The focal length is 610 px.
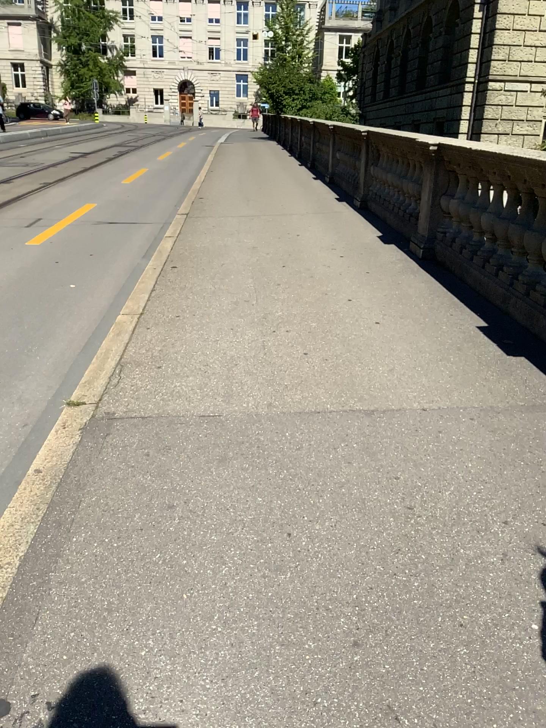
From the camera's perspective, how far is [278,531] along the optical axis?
6.86 feet

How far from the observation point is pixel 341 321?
13.2 ft

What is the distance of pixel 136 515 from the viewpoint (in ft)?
7.13

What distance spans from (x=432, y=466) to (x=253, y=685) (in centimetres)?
123

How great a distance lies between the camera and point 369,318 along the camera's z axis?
13.4 feet

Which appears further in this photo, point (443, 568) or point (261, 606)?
point (443, 568)

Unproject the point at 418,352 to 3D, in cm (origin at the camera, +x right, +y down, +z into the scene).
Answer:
(85, -5, 358)

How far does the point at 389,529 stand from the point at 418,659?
0.54 m

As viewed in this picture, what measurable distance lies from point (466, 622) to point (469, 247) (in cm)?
376

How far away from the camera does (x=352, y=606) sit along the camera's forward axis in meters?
1.78

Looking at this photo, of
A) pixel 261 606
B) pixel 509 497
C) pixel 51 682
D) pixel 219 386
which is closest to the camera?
pixel 51 682

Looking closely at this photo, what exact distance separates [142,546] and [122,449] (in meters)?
0.65

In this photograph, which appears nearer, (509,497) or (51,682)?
(51,682)

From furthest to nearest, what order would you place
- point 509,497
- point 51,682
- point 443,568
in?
point 509,497 > point 443,568 > point 51,682

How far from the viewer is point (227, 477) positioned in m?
2.39

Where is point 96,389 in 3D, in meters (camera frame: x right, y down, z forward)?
(-0.91, 0.14, 3.11)

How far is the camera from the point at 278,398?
9.97ft

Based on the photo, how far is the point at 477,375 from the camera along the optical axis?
10.8 ft

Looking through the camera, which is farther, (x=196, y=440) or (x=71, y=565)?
(x=196, y=440)

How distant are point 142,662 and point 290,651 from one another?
0.39 meters

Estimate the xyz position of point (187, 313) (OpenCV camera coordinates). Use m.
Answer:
(-0.59, -0.33, 4.13)

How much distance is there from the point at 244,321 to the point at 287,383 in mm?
948

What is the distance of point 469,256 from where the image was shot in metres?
4.89
